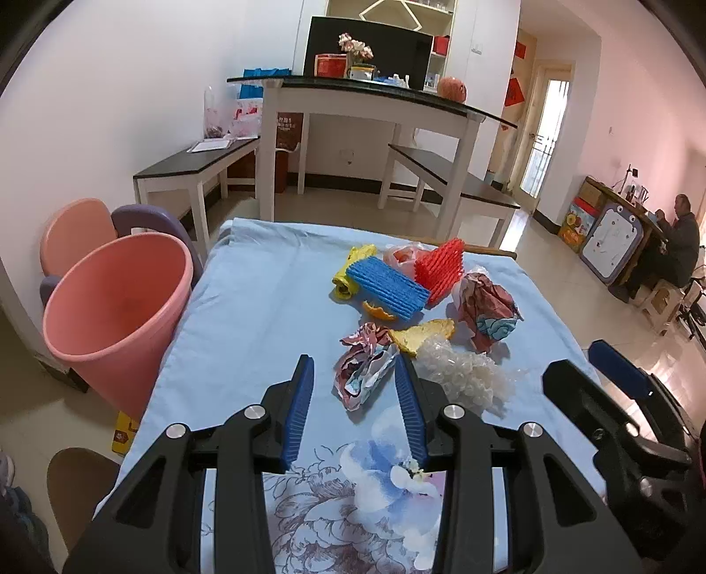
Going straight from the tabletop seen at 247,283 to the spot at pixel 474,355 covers 250mm.
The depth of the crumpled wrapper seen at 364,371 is 210mm.
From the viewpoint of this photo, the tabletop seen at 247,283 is 297mm away.
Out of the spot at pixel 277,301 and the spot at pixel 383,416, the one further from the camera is the spot at pixel 277,301.
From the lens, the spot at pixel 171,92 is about 741mm away.
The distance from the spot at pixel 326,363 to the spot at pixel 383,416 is 71mm.
